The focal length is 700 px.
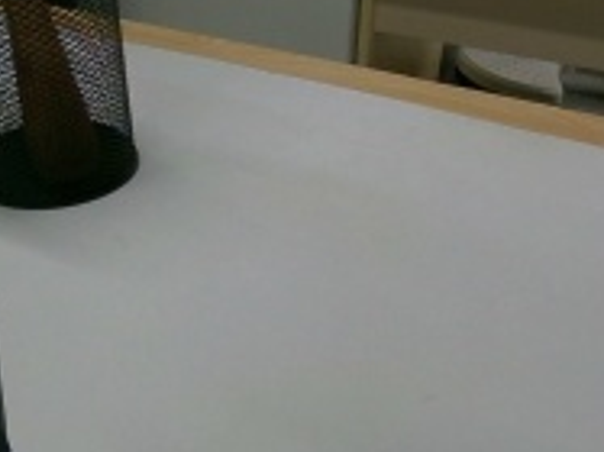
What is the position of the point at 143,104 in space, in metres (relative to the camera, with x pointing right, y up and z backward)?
(-0.094, 0.071, -0.416)

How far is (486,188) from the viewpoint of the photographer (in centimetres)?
34.4

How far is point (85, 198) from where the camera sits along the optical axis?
318 millimetres

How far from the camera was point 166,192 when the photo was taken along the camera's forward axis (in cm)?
33.1

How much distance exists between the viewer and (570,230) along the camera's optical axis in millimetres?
314

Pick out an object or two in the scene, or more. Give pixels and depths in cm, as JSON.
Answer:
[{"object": "cup", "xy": [33, 75], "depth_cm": 28.5}]

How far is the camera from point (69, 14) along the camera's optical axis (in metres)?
0.282

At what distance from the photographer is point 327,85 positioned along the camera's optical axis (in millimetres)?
451

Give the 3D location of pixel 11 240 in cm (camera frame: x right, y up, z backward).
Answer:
(-12.3, -0.6, -29.0)

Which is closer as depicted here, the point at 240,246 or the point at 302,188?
the point at 240,246

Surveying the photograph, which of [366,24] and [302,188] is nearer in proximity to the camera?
[302,188]

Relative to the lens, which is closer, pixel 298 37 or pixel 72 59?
pixel 72 59

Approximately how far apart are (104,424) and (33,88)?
151 mm

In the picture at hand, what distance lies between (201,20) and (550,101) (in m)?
0.915

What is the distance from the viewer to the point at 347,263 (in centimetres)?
28.7

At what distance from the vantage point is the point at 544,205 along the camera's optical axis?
33.1 centimetres

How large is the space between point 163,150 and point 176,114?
1.76 inches

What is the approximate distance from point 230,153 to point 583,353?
19.7cm
